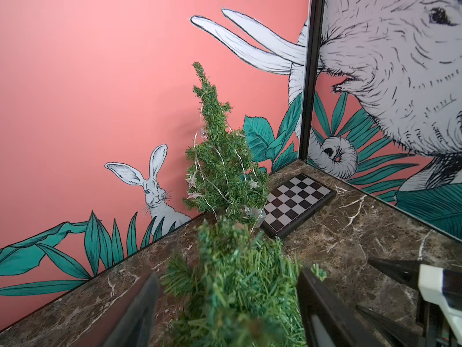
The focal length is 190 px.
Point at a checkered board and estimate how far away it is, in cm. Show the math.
Pixel: (301, 195)
Opposite edges: (279, 186), (306, 219)
Apparent size = sqrt((306 - 279)^2 + (219 - 186)^2) = 43 px
Actual size: about 14.8 cm
Distance = focal length * actual size / apparent size = 190 * 14.8 / 43 = 65.4 cm
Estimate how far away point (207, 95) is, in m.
0.377
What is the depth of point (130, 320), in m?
0.071
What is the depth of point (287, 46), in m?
0.660
